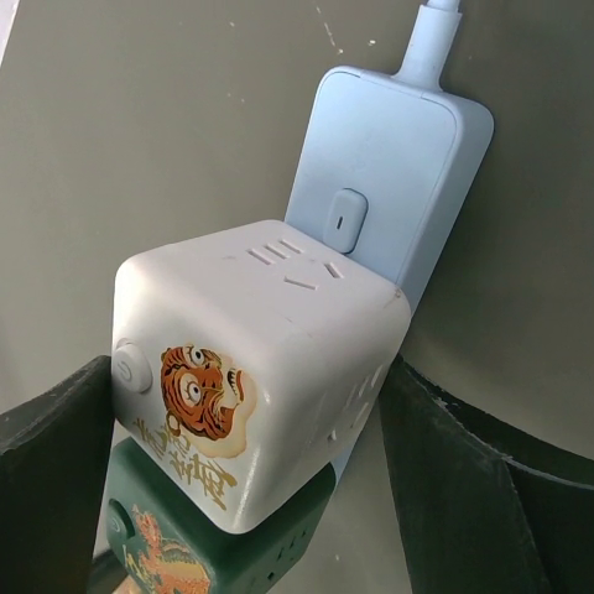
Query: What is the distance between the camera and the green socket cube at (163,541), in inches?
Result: 5.6 inches
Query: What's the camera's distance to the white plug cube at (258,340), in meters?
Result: 0.097 meters
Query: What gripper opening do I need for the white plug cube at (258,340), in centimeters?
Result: 7.3 centimeters
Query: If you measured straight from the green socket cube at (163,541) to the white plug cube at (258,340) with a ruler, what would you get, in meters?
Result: 0.082 meters
